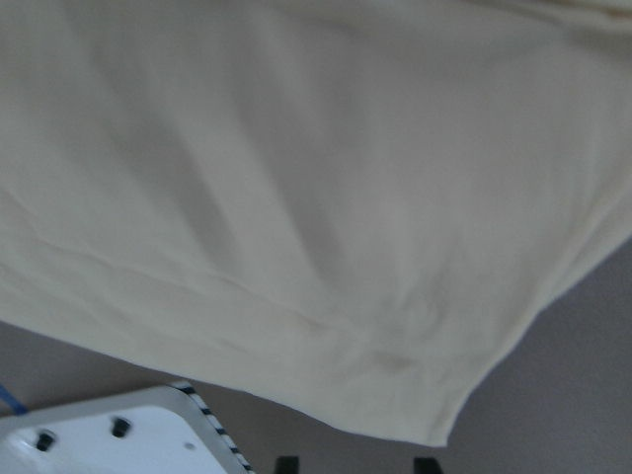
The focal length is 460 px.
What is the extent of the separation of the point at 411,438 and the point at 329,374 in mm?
74

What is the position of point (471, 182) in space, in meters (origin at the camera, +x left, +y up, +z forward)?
(-0.064, 0.022, 0.189)

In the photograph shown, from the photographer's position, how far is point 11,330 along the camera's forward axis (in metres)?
0.274

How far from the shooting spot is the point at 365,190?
0.194 metres

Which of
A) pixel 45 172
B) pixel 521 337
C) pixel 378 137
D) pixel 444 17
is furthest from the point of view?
pixel 521 337

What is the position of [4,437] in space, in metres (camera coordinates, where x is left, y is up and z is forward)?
(0.219, -0.142, 0.317)

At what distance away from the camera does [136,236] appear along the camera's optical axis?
0.214 metres

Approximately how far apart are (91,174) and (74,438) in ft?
0.671

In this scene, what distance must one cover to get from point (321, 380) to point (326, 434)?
57 mm

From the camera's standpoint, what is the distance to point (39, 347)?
0.278m

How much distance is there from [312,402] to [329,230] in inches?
4.65

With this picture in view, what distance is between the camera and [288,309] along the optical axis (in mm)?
232

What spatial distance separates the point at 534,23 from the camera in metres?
0.159

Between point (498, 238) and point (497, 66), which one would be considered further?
point (498, 238)

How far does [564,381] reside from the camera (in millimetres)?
244

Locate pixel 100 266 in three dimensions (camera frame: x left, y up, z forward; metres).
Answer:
(0.110, -0.016, 0.232)

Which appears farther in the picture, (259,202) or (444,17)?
(259,202)

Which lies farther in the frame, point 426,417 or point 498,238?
point 426,417

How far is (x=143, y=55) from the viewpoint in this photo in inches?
6.92

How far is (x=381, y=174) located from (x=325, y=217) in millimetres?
32

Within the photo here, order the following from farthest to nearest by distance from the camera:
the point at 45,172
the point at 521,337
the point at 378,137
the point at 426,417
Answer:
the point at 426,417 > the point at 521,337 > the point at 45,172 > the point at 378,137

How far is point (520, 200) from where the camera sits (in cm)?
19.2

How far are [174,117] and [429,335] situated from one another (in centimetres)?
16.0
